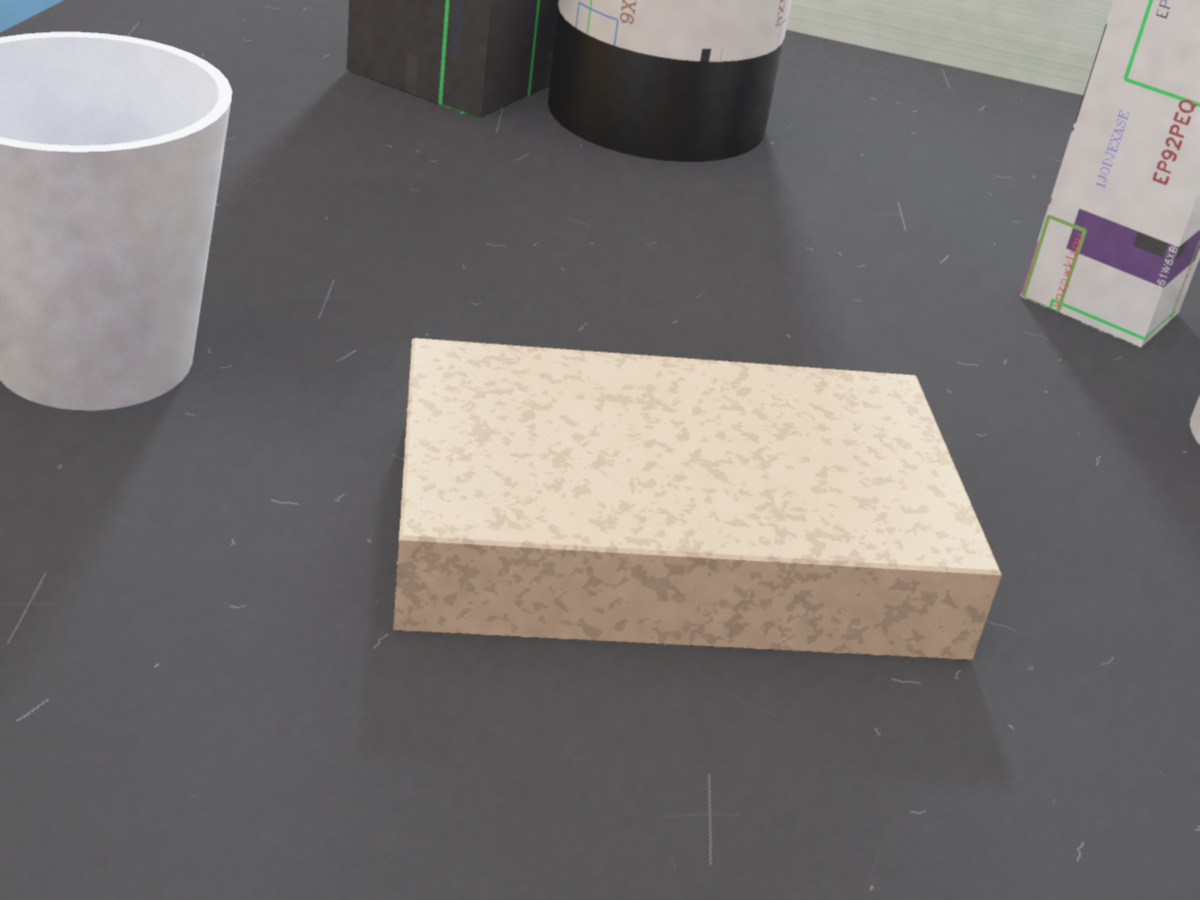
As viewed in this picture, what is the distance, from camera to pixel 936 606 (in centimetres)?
36.4

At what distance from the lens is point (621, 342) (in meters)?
0.479

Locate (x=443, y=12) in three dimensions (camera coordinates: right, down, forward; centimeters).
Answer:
(-5.9, -16.4, 59.0)

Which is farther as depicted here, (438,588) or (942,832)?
(438,588)

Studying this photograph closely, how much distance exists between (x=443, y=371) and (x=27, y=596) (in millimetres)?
114

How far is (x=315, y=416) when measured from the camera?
425mm

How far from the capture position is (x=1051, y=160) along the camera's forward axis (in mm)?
643

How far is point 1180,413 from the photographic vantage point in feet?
1.593

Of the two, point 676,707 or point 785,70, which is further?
point 785,70

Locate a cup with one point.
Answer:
(104, 214)

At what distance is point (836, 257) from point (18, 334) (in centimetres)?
27.5

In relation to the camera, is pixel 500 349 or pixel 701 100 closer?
pixel 500 349

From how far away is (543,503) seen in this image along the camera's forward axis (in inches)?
14.15

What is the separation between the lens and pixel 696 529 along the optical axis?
0.359 m

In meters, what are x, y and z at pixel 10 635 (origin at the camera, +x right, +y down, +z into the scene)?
(-0.128, 0.040, 0.342)

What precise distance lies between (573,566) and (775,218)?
250mm

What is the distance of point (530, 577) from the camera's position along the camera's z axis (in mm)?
352
